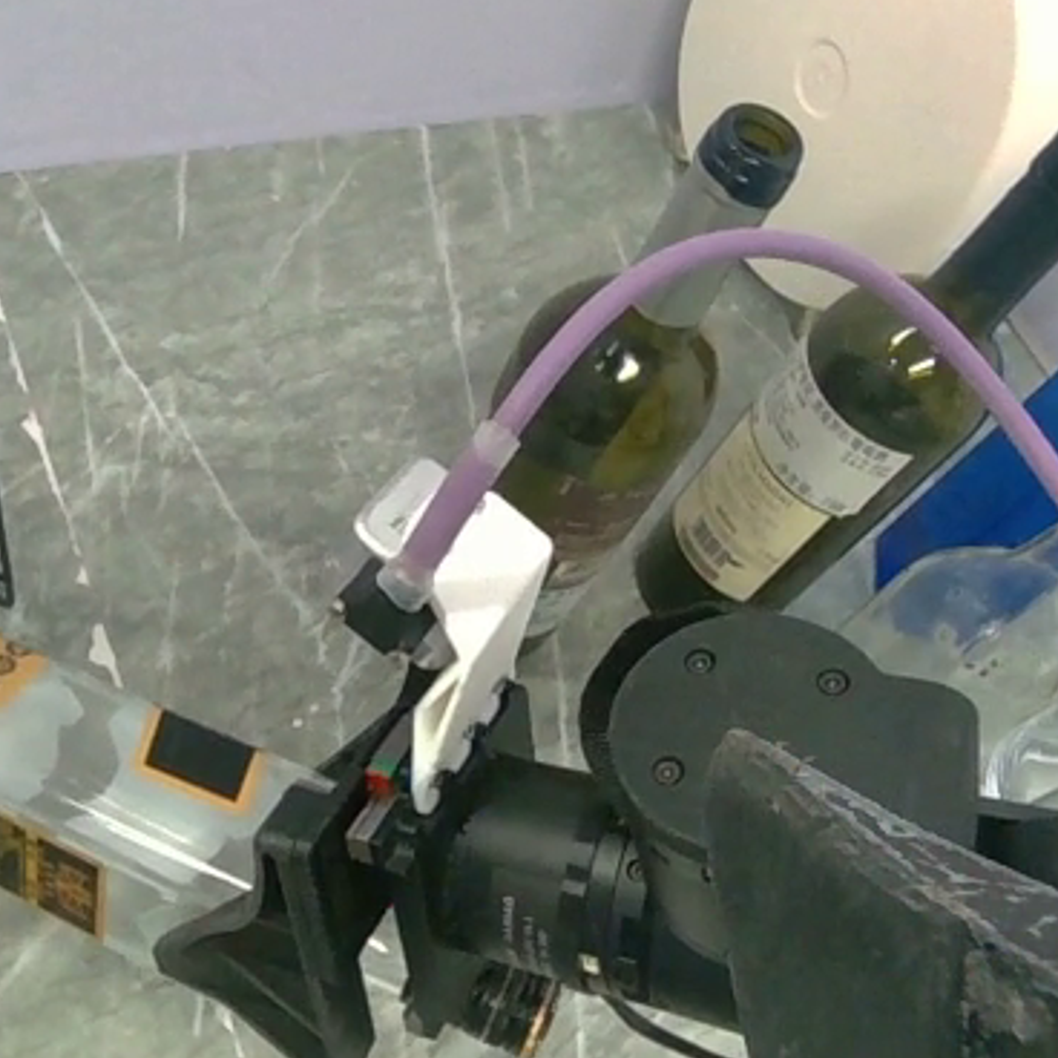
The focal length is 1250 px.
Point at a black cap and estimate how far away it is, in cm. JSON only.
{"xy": [746, 153], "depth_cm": 34.8}
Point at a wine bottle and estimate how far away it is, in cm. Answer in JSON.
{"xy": [619, 426], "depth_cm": 43.0}
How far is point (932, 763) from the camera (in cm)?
23.5
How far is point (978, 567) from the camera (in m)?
0.416
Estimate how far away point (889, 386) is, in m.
0.457
